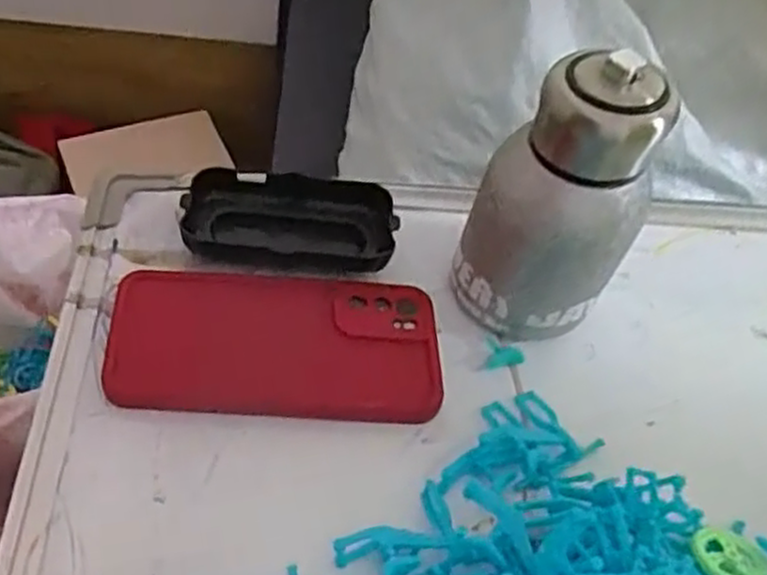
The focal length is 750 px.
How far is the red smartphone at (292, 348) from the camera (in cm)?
37.1
